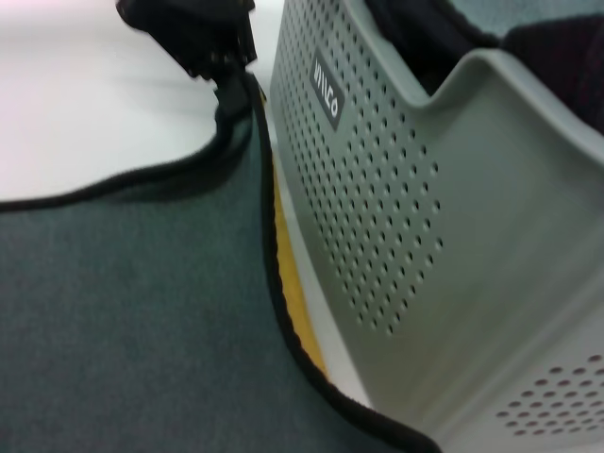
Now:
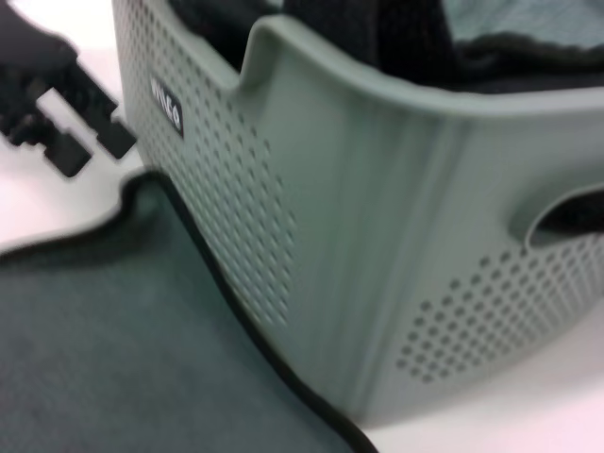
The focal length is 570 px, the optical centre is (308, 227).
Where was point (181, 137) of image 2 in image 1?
[334, 129]
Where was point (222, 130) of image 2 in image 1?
[385, 137]
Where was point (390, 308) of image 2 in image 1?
[517, 362]
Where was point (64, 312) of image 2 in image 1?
[181, 263]
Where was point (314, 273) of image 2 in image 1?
[445, 303]
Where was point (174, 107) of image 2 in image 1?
[334, 98]
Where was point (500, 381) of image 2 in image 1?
[584, 452]
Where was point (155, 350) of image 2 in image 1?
[254, 323]
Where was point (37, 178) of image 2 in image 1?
[178, 128]
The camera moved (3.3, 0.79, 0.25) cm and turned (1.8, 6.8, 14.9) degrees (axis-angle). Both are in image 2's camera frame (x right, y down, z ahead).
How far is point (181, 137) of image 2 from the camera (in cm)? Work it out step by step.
In image 1: (334, 129)
Lens distortion: small
Corrected for the turn = (334, 129) rotated by (-1.8, -6.8, -14.9) degrees = (243, 152)
Disparity in x = 243 − 181 = 62 px
Pixels from centre = 243 − 308 = -65 px
Depth = (focal length × move right − pixels from centre × move ahead) ÷ disparity = (570 × 3.3 − (-65) × 0.25) ÷ 62 = (1881 − (-16.25)) ÷ 62 = 1897.25 ÷ 62 = 30.6 cm
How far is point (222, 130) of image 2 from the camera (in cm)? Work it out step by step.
In image 1: (385, 137)
Lens distortion: small
Corrected for the turn = (385, 137) rotated by (-1.8, -6.8, -14.9) degrees = (294, 148)
Disparity in x = 294 − 222 = 72 px
Pixels from centre = 294 − 308 = -14 px
Depth = (focal length × move right − pixels from centre × move ahead) ÷ disparity = (570 × 3.3 − (-14) × 0.25) ÷ 72 = (1881 − (-3.5)) ÷ 72 = 1884.5 ÷ 72 = 26.2 cm
